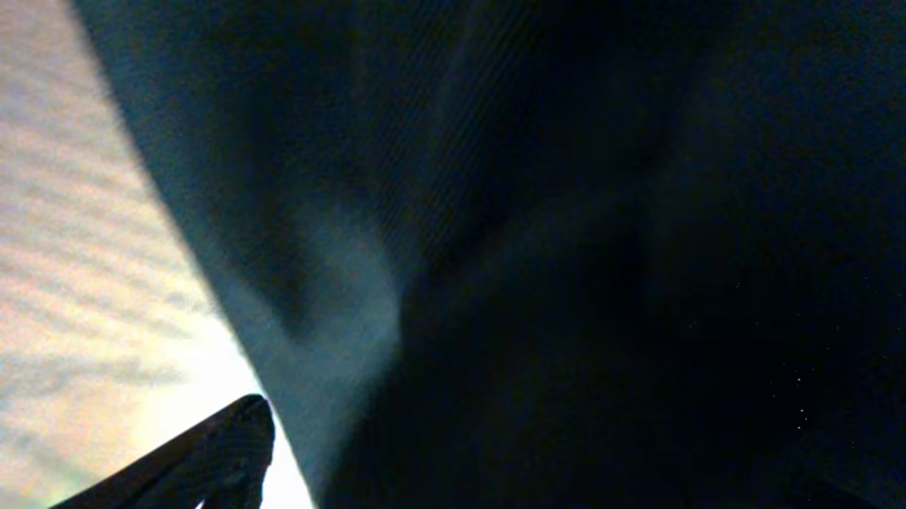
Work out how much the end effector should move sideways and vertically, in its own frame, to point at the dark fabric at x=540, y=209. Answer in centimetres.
Right: 1.8 centimetres; up: 3.9 centimetres.
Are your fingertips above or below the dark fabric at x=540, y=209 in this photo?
Below.
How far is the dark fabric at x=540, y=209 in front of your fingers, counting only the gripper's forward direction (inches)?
Approx. 0.7 inches.
